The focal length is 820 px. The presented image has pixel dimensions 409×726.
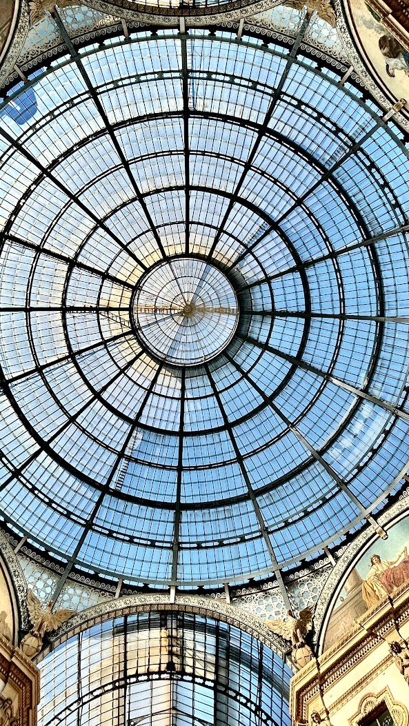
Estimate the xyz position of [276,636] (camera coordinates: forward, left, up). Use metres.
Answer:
(26.07, -2.24, -8.49)

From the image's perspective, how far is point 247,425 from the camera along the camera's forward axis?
97.6 feet

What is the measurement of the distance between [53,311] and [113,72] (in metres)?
8.29

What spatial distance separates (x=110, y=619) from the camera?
27217mm

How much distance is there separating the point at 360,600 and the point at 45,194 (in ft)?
52.7

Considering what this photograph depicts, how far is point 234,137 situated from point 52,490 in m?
13.5

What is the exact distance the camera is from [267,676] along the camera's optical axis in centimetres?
2707

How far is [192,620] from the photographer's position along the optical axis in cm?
2833

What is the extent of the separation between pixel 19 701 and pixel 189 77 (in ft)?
62.8

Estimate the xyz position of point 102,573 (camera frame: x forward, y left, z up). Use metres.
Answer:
(27.71, 3.41, -7.02)

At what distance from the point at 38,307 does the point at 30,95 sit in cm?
719

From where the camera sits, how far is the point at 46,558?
27.0 metres

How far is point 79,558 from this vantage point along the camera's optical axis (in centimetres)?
2774

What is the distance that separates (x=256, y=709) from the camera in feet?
92.9

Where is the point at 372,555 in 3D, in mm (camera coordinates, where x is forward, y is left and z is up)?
(25114, -5053, -5763)

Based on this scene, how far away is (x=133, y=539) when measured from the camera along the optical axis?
29.2 m

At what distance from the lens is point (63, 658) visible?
26.5 m

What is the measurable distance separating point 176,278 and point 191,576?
10439 millimetres
